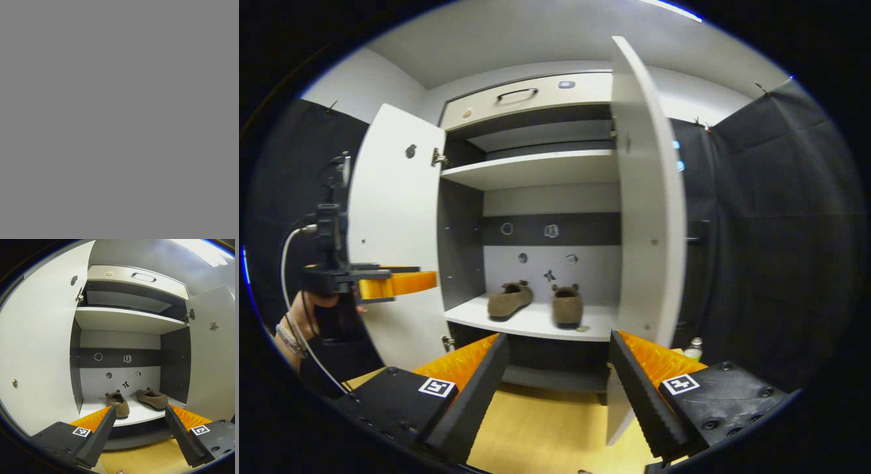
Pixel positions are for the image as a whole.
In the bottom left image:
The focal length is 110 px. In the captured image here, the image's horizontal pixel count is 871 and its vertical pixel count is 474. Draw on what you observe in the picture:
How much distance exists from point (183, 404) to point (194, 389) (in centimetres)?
12.8

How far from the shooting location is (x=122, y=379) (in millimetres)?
598

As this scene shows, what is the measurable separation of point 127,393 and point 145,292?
25.19 inches

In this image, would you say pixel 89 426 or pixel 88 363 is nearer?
pixel 89 426

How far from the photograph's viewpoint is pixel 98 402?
20.79 inches

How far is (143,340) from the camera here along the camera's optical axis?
612 mm

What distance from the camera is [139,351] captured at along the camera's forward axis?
2.000 ft

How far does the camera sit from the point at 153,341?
621 mm

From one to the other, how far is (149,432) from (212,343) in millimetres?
584

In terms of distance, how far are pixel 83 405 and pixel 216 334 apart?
0.692m

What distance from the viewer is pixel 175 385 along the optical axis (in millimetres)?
476

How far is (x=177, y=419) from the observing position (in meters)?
0.083

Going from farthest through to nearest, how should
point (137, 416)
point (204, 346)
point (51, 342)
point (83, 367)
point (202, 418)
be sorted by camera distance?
point (83, 367)
point (137, 416)
point (204, 346)
point (51, 342)
point (202, 418)

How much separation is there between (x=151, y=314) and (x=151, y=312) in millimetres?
335

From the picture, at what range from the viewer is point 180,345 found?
0.451 m

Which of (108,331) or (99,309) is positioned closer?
(99,309)

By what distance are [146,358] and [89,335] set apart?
372mm

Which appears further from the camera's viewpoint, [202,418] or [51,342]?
[51,342]

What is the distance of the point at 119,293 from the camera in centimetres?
42.5

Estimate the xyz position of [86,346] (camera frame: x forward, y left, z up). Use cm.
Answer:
(56.8, 17.3, 6.4)

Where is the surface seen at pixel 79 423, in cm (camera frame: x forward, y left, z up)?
(9.0, 4.8, -8.5)

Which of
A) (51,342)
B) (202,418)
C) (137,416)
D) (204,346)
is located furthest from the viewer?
(137,416)

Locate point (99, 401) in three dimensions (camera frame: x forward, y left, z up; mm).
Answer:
(534, 111, -287)
